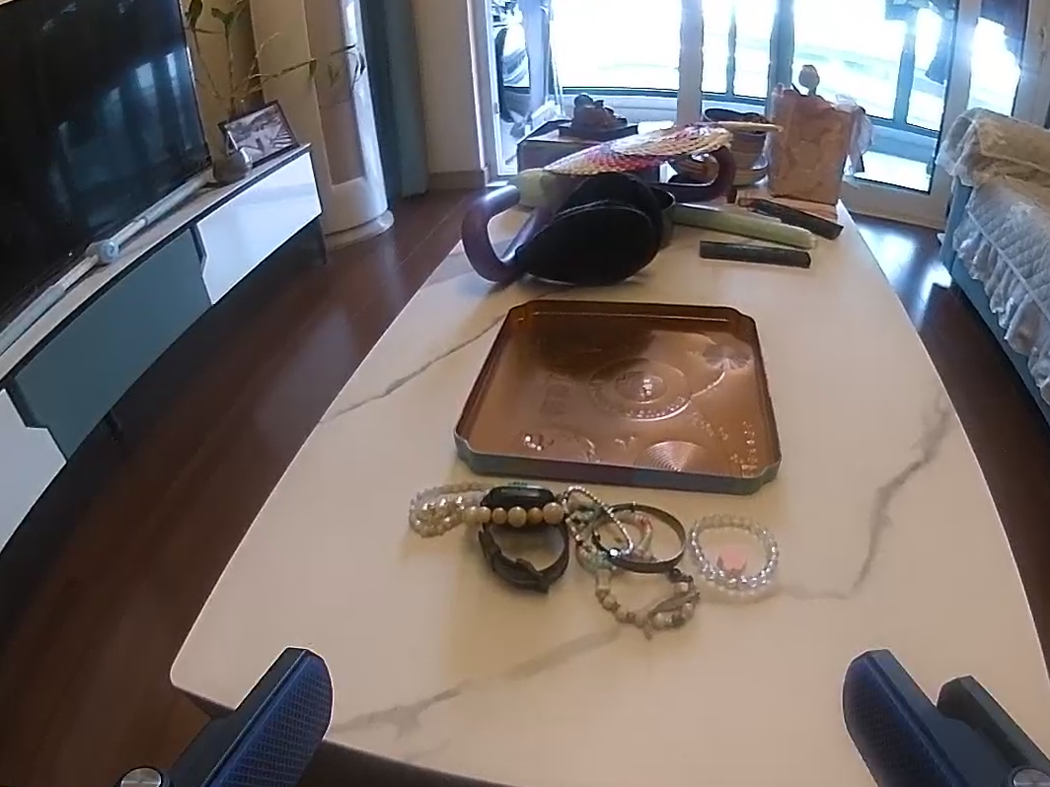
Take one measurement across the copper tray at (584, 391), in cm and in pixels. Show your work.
Actual size ≈ 26.4 cm
Opposite edges: (475, 383), (770, 403)
Size in the image = √((770 − 475)² + (403 − 383)²) = 296 px
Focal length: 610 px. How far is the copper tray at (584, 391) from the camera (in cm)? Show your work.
Depth = focal length × actual size / size in the image = 610 × 26.4 / 296 = 54.4 cm
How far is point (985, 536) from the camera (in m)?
0.40
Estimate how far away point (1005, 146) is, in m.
1.23
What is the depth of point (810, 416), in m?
0.51
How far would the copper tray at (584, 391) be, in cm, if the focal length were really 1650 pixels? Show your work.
Depth = focal length × actual size / size in the image = 1650 × 26.4 / 296 = 147.2 cm
